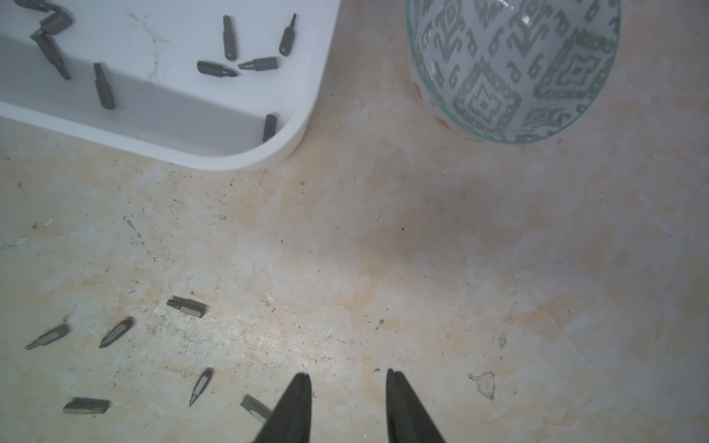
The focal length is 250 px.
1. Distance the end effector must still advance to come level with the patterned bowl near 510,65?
14.0 cm
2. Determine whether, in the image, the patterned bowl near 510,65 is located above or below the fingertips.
above
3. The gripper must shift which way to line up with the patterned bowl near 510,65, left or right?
right
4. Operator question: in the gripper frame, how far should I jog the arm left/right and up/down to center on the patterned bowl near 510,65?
10.5 cm right, then 10.7 cm up
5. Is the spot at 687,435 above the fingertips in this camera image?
no
